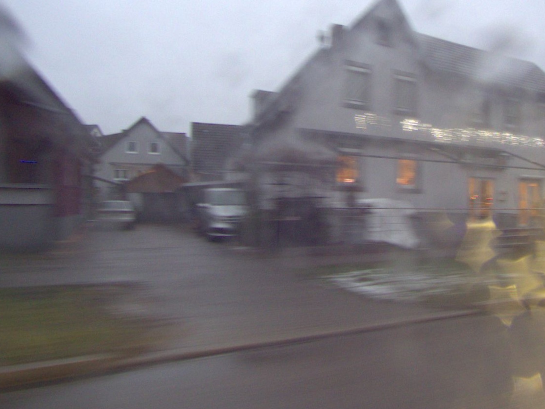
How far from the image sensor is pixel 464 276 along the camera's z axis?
8.07 meters

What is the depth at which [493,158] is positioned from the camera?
20.1 metres

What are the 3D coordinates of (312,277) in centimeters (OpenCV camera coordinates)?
(76, 131, 894)

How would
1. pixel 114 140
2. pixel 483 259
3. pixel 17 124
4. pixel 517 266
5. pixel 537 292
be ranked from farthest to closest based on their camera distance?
pixel 114 140 → pixel 17 124 → pixel 483 259 → pixel 517 266 → pixel 537 292

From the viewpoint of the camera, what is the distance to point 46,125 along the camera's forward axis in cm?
1633

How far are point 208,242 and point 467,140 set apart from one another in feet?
39.0

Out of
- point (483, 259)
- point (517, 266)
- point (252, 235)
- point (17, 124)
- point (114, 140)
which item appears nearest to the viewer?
point (517, 266)

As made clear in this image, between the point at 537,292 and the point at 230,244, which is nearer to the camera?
the point at 537,292

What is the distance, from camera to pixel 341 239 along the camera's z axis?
13435mm

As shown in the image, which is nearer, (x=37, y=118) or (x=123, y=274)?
(x=123, y=274)

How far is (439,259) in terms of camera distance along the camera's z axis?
1030 cm

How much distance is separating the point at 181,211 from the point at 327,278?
24544 mm

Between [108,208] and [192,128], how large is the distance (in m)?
24.2

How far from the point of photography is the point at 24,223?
1294cm

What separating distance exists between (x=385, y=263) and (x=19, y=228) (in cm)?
919

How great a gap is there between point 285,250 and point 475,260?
4.66 m

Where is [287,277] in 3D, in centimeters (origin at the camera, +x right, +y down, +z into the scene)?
(31, 130, 899)

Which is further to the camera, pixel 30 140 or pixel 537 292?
pixel 30 140

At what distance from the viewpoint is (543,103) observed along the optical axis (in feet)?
71.6

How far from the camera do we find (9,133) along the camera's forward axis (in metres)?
17.4

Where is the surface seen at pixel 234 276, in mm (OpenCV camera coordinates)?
(-672, 1266, 9009)

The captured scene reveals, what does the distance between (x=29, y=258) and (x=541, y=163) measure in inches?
832

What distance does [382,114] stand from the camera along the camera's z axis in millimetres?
17658
